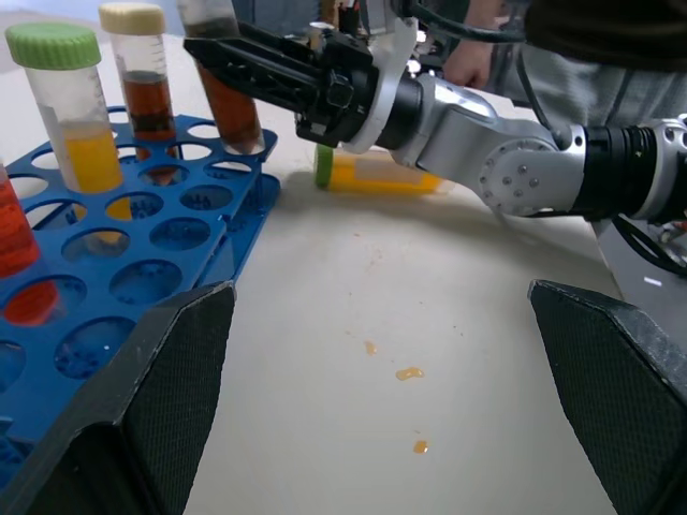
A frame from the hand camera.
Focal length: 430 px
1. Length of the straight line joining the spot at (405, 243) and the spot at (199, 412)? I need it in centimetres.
23.0
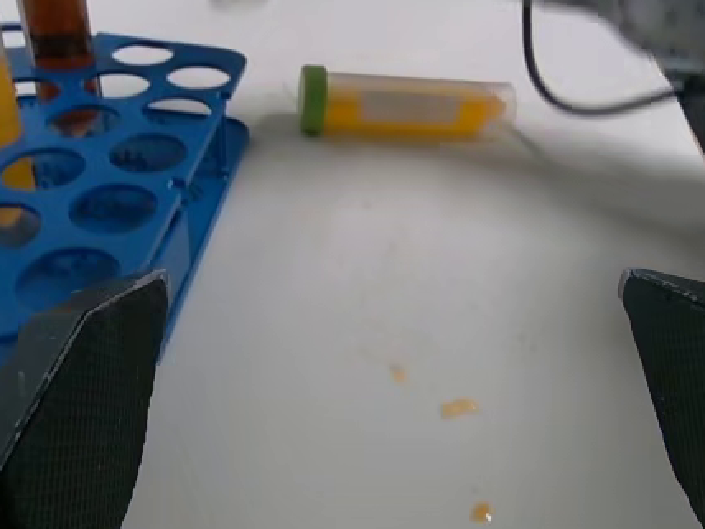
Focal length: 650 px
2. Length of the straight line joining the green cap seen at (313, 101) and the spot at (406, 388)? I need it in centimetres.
17.3
